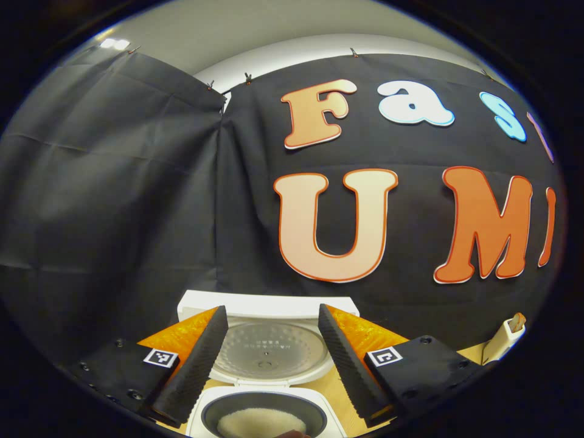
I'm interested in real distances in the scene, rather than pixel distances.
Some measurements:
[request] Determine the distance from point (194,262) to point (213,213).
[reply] 9.0 inches
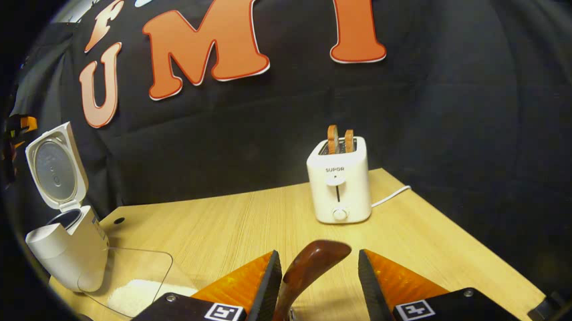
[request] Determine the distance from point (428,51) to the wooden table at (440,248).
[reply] 25.6 inches
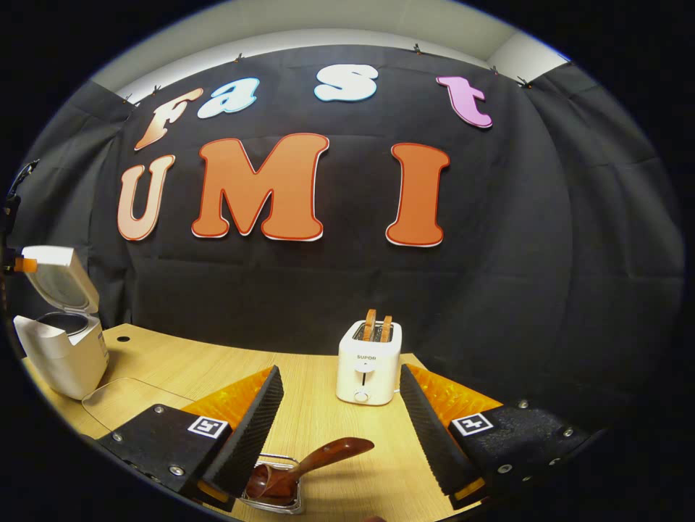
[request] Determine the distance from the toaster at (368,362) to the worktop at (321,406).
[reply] 7.1 inches
